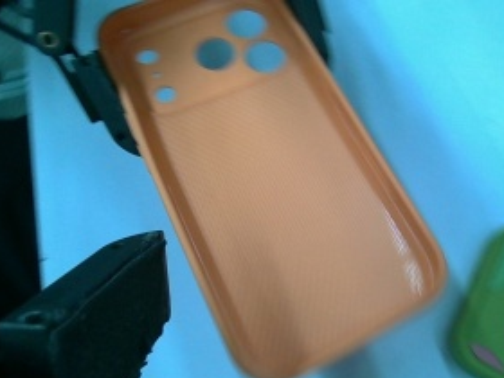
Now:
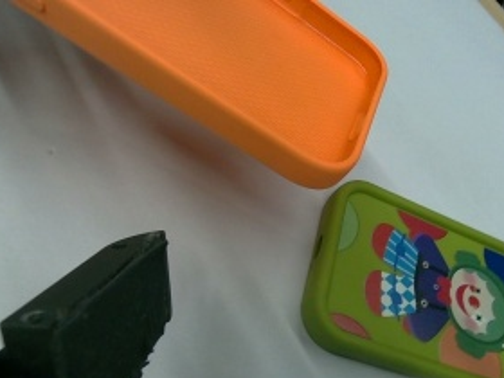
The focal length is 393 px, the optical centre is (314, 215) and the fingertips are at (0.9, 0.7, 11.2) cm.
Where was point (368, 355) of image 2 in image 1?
out of view
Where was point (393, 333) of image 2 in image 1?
out of view
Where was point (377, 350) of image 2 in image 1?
out of view
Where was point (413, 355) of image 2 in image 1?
out of view
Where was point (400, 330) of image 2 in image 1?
out of view
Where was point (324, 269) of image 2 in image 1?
[472, 301]
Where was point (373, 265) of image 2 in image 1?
out of view
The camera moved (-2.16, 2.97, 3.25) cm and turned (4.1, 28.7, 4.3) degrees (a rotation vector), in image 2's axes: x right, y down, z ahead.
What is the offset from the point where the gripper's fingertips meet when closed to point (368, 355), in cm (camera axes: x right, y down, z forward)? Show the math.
In image 1: out of view, so can't triangulate
Depth by eye ≈ 14.2 cm
Right of the camera = (x − centre x) × depth / focal length = (368 − 314) × 14.2 / 393 = 2.0 cm
Down from the camera = (y − centre y) × depth / focal length = (355 − 215) × 14.2 / 393 = 5.1 cm
From the fingertips = (right, down, depth) − fingertips = (2.0, 5.1, 14.2) − (0.9, 0.7, 11.2) = (1.1, 4.4, 3.0) cm
Is that point where the fingertips would close? no
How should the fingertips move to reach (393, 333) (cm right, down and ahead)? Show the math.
In image 1: out of view, so can't triangulate
Depth by eye ≈ 14.7 cm
Right of the camera = (x − centre x) × depth / focal length = (393 − 314) × 14.7 / 393 = 3.0 cm
Down from the camera = (y − centre y) × depth / focal length = (333 − 215) × 14.7 / 393 = 4.4 cm
From the fingertips = (right, down, depth) − fingertips = (3.0, 4.4, 14.7) − (0.9, 0.7, 11.2) = (2.1, 3.7, 3.5) cm
Is that point where the fingertips would close? no
